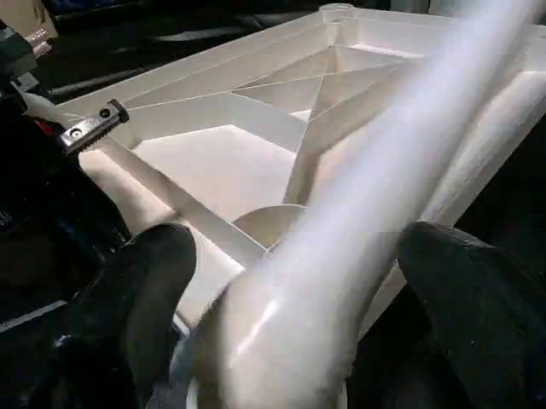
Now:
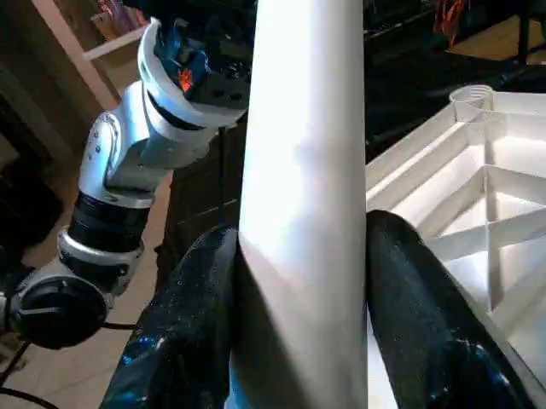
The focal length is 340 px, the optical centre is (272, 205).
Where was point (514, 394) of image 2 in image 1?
on the gripper
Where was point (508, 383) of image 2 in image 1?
on the gripper
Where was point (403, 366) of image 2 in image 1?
on the gripper
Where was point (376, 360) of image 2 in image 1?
[208, 185]
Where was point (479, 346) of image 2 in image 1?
on the gripper
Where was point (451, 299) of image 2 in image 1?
on the gripper
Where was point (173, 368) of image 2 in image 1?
on the gripper
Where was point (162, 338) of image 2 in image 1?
on the gripper
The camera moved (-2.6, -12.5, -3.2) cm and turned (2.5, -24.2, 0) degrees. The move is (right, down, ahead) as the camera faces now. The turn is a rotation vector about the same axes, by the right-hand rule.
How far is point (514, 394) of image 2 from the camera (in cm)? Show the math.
Same point in image 1: it moves with the camera, so can't triangulate
Depth ~ 5.2 cm
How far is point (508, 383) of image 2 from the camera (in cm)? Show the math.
Same point in image 1: it moves with the camera, so can't triangulate
Depth ~ 5.3 cm
